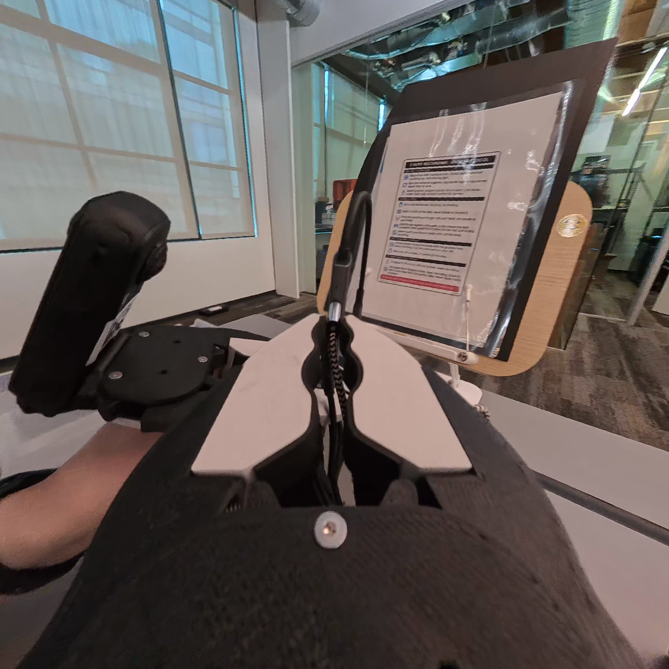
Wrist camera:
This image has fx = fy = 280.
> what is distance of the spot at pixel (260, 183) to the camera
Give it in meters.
Approximately 3.29m
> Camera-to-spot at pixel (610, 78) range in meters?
Approximately 4.00m
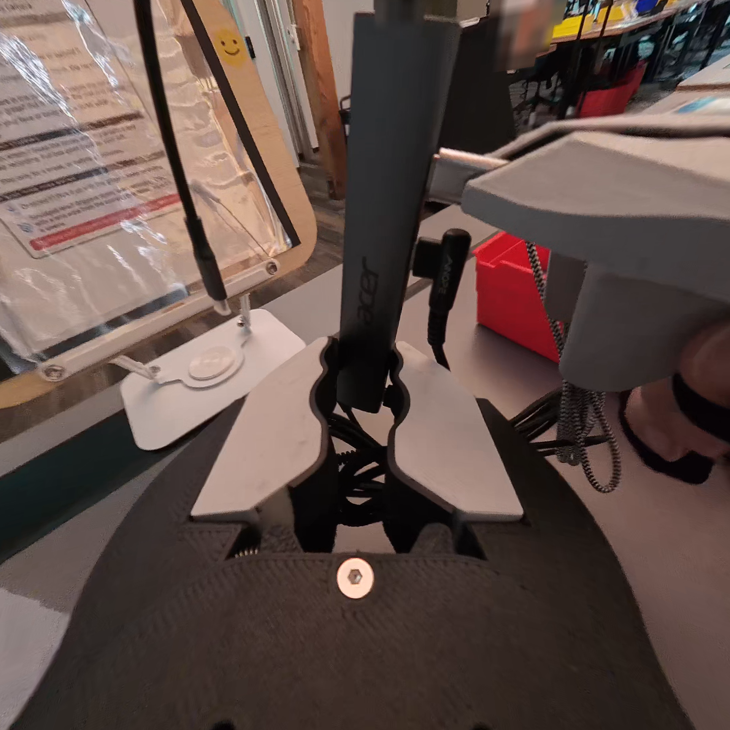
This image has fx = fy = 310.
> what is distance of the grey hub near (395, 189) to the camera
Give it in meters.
Approximately 0.08m
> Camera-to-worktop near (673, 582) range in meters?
Approximately 0.21m
